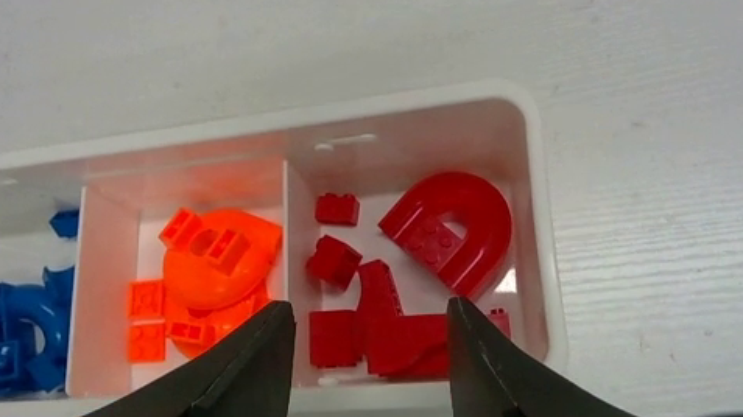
[request] Identify whether the red lego at pixel [334, 209] is left or right of the gripper in the image.
[reply] left
[request] Measured only along the gripper's pointing direction, how far away from the fingertips is the red lego at pixel [334, 209] in cm? Number only.
[reply] 8.5
